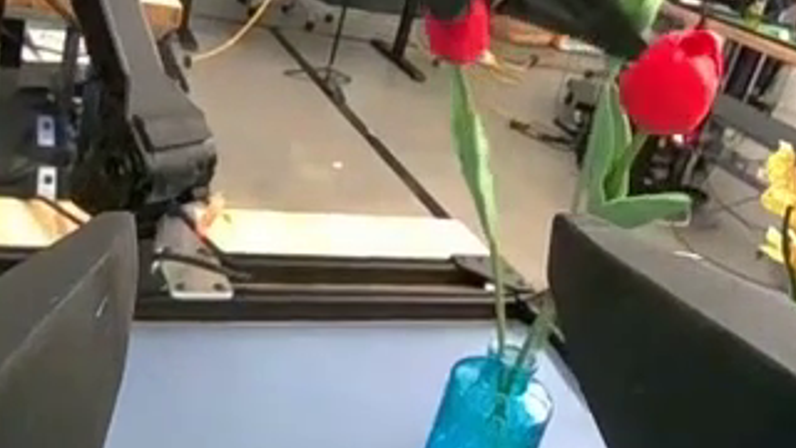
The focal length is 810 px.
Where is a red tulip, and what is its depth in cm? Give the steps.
Position in the image: (458, 36)
Edge pixels: (426, 31), (488, 31)
Apparent span = 488 - 426 = 62 px
Real span: about 2.8 cm
Depth = focal length * real span / apparent span = 810 * 2.8 / 62 = 36.6 cm
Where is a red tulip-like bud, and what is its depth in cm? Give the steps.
Position in the image: (670, 83)
Edge pixels: (670, 33), (670, 135)
Apparent span = 135 - 33 = 102 px
Real span: about 4.1 cm
Depth = focal length * real span / apparent span = 810 * 4.1 / 102 = 32.6 cm
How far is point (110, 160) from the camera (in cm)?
59.1
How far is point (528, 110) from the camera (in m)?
4.278
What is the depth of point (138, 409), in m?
0.525
